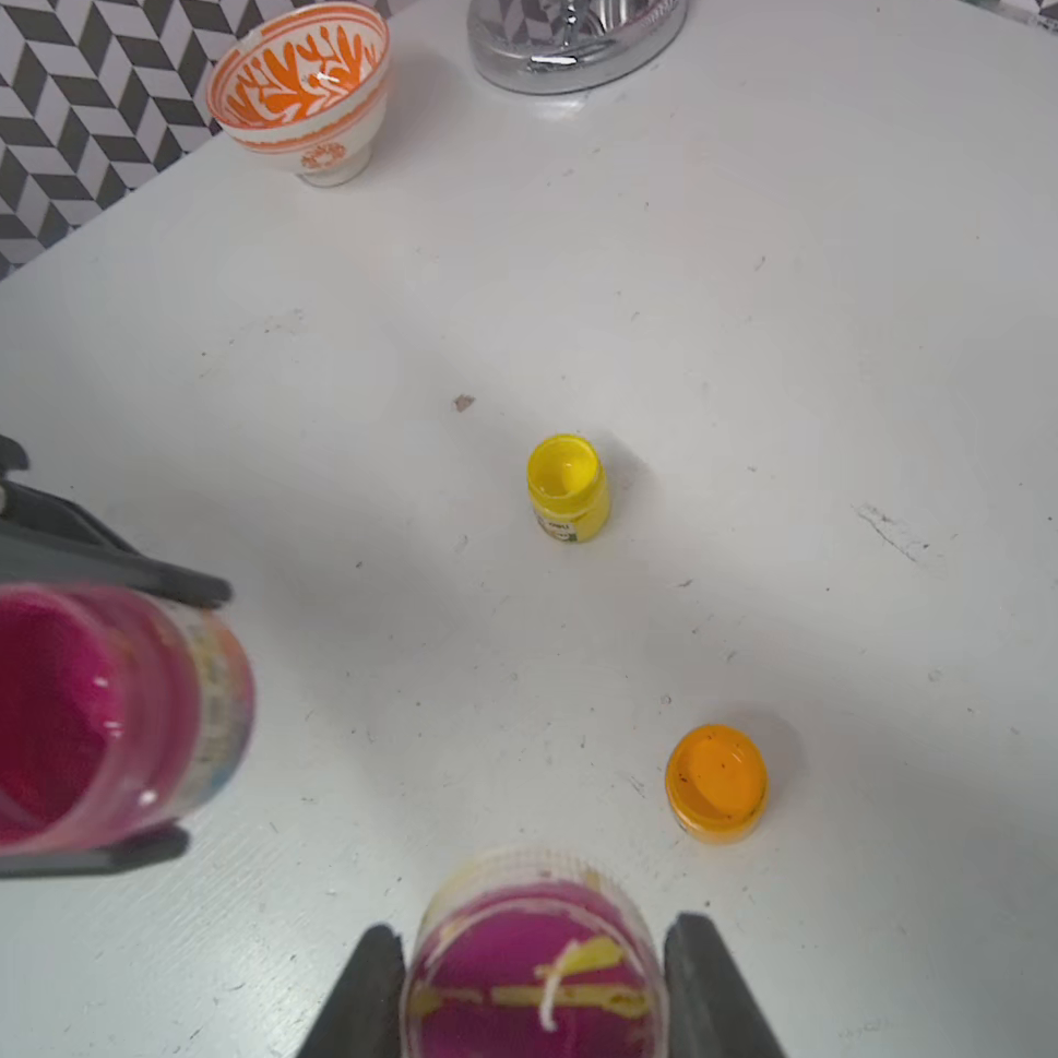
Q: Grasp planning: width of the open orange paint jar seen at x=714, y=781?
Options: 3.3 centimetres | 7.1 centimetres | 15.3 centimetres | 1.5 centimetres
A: 3.3 centimetres
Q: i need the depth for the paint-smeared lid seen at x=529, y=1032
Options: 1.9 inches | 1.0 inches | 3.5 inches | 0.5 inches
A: 3.5 inches
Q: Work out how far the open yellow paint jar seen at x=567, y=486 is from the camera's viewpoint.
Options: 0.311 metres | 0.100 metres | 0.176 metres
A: 0.311 metres
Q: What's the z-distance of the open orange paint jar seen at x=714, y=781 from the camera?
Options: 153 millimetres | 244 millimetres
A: 244 millimetres
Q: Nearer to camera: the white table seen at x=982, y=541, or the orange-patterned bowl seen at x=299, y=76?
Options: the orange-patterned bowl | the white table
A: the white table
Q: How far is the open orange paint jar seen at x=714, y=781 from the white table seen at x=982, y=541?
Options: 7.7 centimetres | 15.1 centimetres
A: 15.1 centimetres
